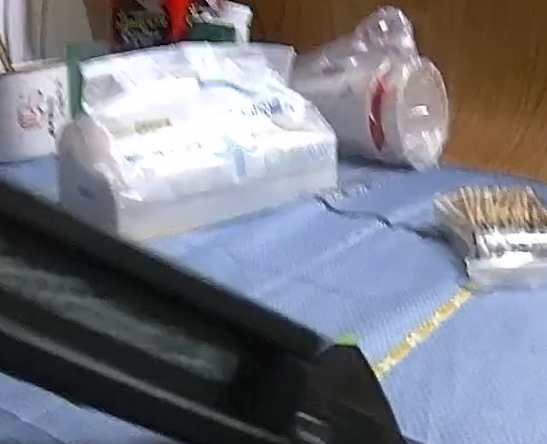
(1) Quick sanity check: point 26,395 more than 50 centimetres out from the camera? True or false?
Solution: false
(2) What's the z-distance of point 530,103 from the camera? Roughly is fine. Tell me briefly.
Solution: Close to 51 centimetres.
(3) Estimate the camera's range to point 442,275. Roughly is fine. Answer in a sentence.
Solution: The depth is 29 centimetres.
